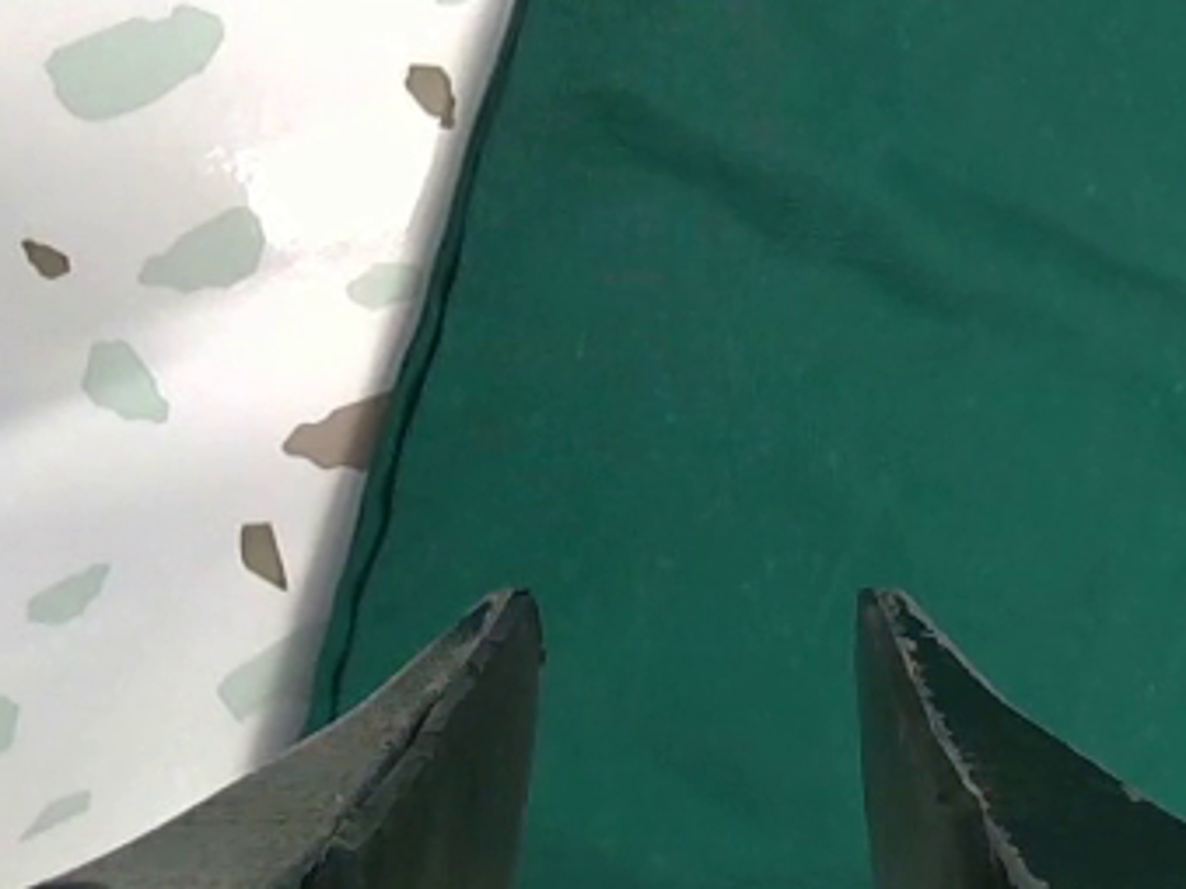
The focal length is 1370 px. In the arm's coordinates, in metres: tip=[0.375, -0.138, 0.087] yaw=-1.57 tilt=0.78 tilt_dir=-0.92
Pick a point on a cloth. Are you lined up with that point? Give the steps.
Cloth: at (1128, 243)
Going straight down, the gripper lands at: (407, 393)
Gap right in the picture ≈ 0.174 m
Gap up in the picture ≈ -0.010 m (measured parallel to the ground, though from here the point appears above the landing spot)
Picture right, in the arm's axes = (cos(yaw), sin(yaw)) = (cos(-1.57), sin(-1.57)) = (0.001, -1.000)
Picture up, in the arm's axes = (-sin(yaw), cos(yaw)) = (1.000, 0.001)
Move = gap right * picture right + gap up * picture up = 0.174 * (0.001, -1.000) + (-0.010) * (1.000, 0.001) = (-0.010, -0.174) m
Goal = tip + move = (0.375, -0.138) + (-0.010, -0.174) = (0.365, -0.312) m
Distance to move = sqrt((-0.010)^2 + (-0.174)^2) = 0.174 m
Lined up (within 0.02 m)? 0.174 >= 0.02, so no
